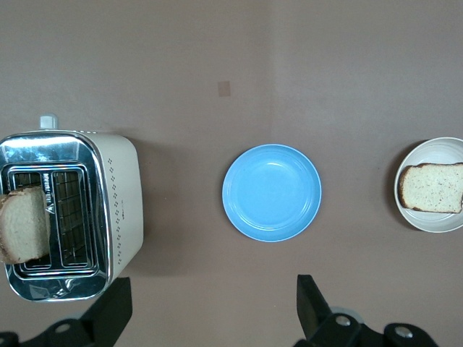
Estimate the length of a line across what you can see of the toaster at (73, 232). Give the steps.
Real size ≈ 24.6 cm
Edge pixels: (67, 131), (77, 299)
Apparent size = sqrt((77 - 67)^2 + (299 - 131)^2) = 168 px
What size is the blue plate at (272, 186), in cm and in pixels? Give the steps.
Real size ≈ 19.8 cm
Edge pixels: (236, 228), (307, 158)
Apparent size = sqrt((307 - 236)^2 + (228 - 158)^2) = 100 px
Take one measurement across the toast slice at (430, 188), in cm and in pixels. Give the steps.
Real size ≈ 9.9 cm
Edge pixels: (430, 163), (430, 211)
Apparent size = 211 - 163 = 48 px
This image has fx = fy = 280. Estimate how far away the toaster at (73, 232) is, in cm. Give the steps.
Distance = focal length * real size / apparent size = 280 * 24.6 / 168 = 41.0 cm
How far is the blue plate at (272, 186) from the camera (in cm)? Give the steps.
Distance = focal length * real size / apparent size = 280 * 19.8 / 100 = 55.4 cm
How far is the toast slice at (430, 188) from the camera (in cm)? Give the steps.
Distance = focal length * real size / apparent size = 280 * 9.9 / 48 = 57.8 cm
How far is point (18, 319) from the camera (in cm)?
59.6
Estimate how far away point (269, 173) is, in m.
0.568
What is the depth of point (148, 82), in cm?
54.6
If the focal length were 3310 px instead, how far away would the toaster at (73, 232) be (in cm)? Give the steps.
Distance = focal length * real size / apparent size = 3310 * 24.6 / 168 = 484.7 cm
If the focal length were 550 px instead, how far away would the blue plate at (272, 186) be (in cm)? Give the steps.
Distance = focal length * real size / apparent size = 550 * 19.8 / 100 = 108.9 cm
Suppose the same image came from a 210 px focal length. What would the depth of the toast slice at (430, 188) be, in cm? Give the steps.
Distance = focal length * real size / apparent size = 210 * 9.9 / 48 = 43.3 cm
